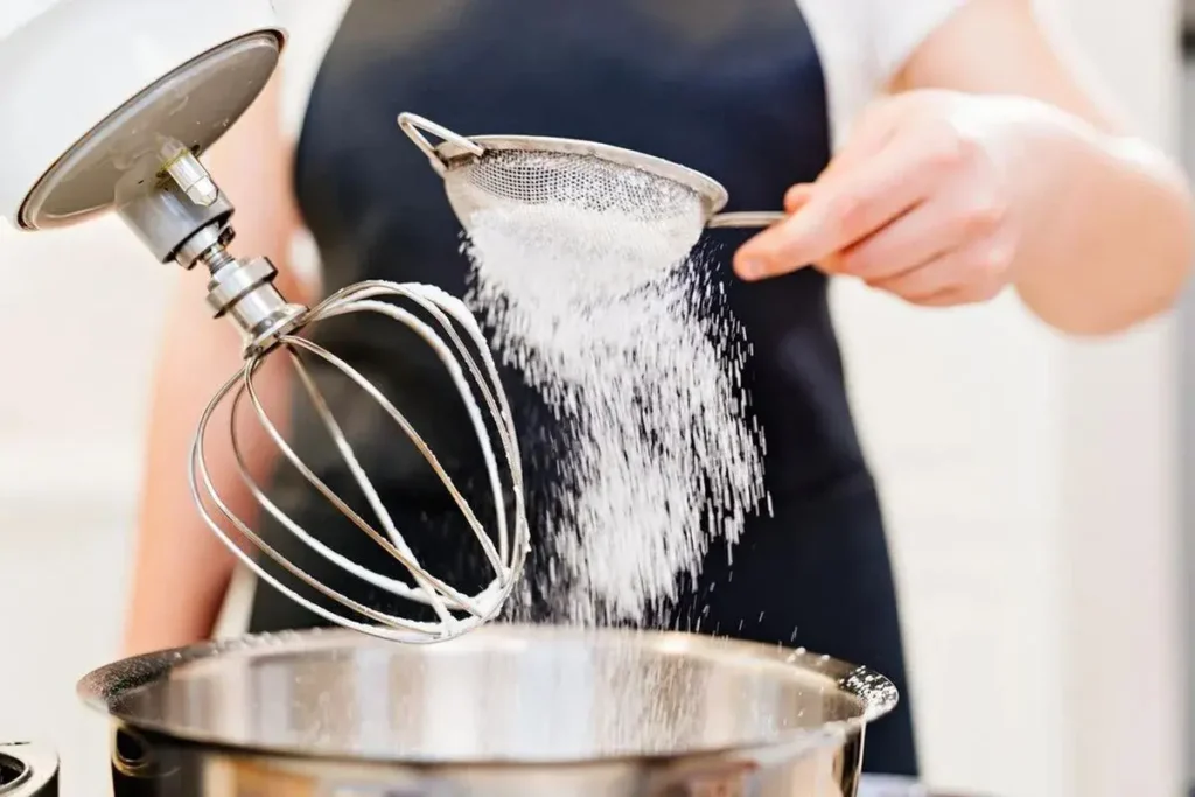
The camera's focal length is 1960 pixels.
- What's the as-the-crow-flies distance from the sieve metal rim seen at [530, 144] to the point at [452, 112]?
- 0.116 meters
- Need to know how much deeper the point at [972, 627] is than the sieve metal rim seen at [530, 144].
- 0.247 meters
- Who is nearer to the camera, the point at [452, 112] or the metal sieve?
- the metal sieve
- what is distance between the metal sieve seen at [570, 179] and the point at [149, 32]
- 0.162 meters
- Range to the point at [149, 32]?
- 0.475 meters
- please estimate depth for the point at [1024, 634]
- 0.845 meters
